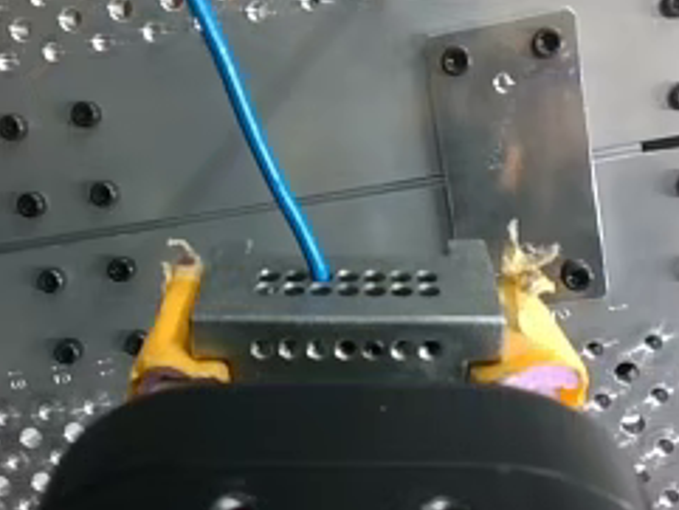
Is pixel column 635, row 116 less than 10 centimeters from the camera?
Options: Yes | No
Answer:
No
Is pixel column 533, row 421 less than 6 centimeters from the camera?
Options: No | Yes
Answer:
No
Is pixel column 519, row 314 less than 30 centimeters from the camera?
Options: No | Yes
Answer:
Yes
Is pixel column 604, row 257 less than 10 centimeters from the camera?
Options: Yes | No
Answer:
No
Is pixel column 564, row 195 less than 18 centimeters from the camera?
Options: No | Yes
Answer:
No
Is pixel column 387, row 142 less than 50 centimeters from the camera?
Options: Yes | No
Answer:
Yes
